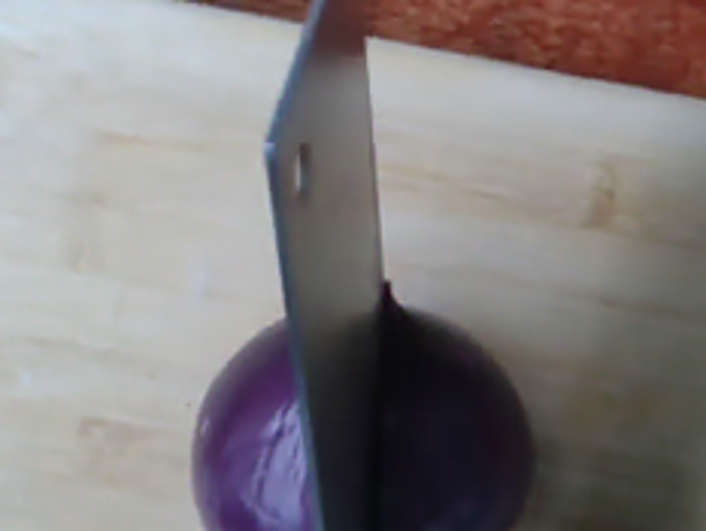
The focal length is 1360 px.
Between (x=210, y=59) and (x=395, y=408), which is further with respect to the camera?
(x=210, y=59)

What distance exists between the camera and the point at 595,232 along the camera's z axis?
1.218 feet

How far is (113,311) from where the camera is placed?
0.390m

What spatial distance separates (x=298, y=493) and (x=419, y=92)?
0.404ft

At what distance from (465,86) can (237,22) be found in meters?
0.065

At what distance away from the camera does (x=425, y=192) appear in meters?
0.377

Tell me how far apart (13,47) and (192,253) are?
7.5cm

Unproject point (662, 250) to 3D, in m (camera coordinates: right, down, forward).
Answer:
(0.084, -0.004, 0.369)

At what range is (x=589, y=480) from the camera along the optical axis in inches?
14.77

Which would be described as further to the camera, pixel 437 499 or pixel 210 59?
pixel 210 59

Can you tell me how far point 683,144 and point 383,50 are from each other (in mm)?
85

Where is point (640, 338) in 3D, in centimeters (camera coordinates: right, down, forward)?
(7.9, 2.0, 37.1)

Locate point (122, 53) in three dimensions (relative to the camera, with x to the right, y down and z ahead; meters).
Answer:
(-0.063, -0.058, 0.385)

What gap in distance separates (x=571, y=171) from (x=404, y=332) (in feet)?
0.267

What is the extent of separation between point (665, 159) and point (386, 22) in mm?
88

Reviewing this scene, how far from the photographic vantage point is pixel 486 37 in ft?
1.279

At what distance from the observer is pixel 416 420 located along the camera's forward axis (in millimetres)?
312

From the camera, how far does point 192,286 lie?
0.387 metres

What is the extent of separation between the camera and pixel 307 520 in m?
0.308

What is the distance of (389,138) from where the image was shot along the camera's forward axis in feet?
1.238

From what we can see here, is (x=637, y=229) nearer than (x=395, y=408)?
No
